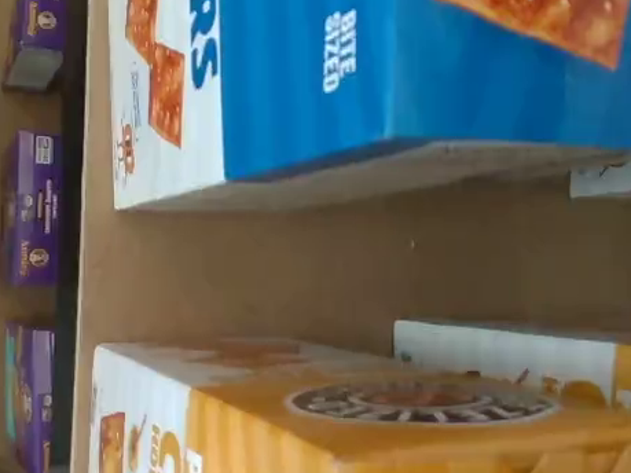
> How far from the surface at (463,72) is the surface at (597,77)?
2.4 centimetres.
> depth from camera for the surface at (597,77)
13.7 centimetres.
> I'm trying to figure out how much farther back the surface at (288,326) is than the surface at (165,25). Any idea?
10.6 centimetres.
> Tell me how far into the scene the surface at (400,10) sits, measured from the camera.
12.9 centimetres.
